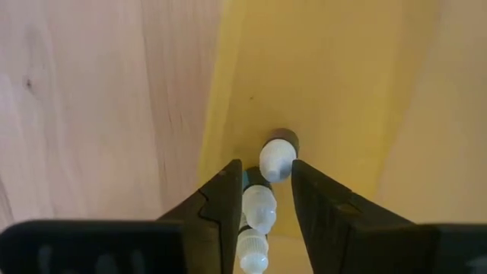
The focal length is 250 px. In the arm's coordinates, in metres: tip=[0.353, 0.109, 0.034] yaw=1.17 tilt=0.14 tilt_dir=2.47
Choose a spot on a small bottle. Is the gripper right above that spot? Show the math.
Small bottle: pixel (259, 202)
Going straight down, the gripper lands at: (265, 172)
Gap right in the image ~ -0.002 m
Gap up in the image ~ -0.016 m
Image right, in the arm's axes = (cos(yaw), sin(yaw)) = (cos(1.17), sin(1.17)) = (0.390, 0.921)
Image up, in the arm's axes = (-sin(yaw), cos(yaw)) = (-0.921, 0.390)
Move = gap right * image right + gap up * image up = -0.002 * (0.390, 0.921) + (-0.016) * (-0.921, 0.390) = (0.014, -0.008) m
Target = tip + move = (0.353, 0.109) + (0.014, -0.008) = (0.367, 0.101) m
Length of the move = sqrt(0.014**2 + (-0.008)**2) = 0.016 m
Lined up (within 0.02 m)? 0.016 < 0.02, so yes
